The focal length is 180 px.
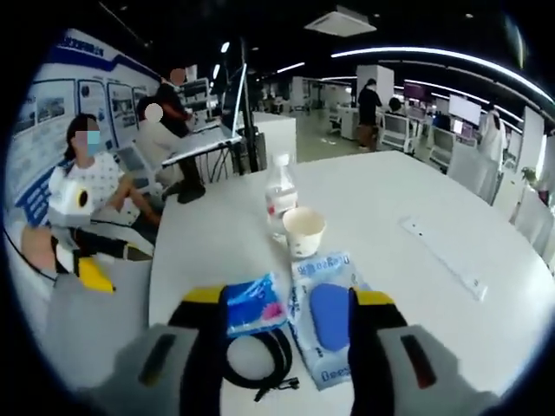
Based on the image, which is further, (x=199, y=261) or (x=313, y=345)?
(x=199, y=261)

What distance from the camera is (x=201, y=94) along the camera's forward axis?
3.531 meters

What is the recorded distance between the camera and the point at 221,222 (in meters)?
0.425

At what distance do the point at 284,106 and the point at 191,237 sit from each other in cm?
540.2

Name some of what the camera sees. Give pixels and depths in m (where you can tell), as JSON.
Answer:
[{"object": "bottle", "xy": [279, 198], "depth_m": 0.302}, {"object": "long white power strip", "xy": [438, 251]}]

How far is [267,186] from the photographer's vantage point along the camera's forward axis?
31.2 centimetres

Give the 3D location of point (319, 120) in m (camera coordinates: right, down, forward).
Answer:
(0.975, -2.446, 4.554)

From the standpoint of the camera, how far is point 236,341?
20.0 centimetres

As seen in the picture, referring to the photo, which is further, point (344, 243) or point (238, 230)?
point (238, 230)

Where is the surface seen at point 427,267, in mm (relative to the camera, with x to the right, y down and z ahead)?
(289, 119, 270)

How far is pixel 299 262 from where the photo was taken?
296 millimetres

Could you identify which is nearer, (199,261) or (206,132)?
(199,261)

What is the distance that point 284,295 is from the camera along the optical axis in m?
0.266

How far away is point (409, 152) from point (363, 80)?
318.2cm

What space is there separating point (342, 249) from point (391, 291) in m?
0.131

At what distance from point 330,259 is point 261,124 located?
1824mm

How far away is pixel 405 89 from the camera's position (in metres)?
2.203

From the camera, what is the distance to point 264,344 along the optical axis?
7.81 inches
